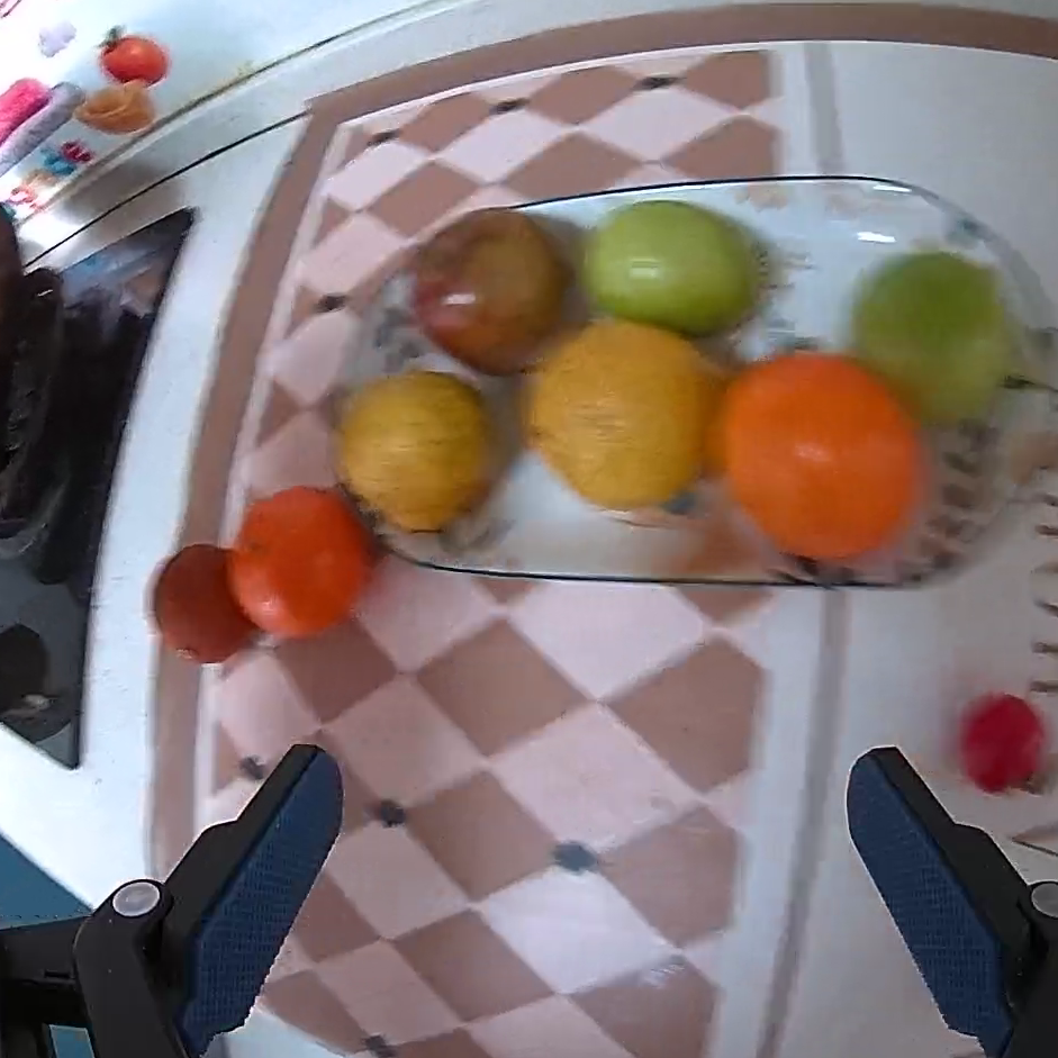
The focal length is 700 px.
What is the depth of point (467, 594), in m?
0.276
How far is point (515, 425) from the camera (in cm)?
27.2
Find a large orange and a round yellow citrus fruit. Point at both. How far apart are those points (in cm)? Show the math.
Large orange: at (819, 452), depth ≈ 17.8 cm
Round yellow citrus fruit: at (625, 396), depth ≈ 19.6 cm
Difference in the image plane ≈ 5.4 cm
Depth difference = 19.6 - 17.8 = 1.8 cm
Total distance = √(difference in the image plane² + depth difference²) = √(5.4² + 1.8²) = 5.7 cm
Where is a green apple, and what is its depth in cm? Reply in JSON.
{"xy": [668, 264], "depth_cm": 21.2}
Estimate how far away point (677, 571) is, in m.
0.224
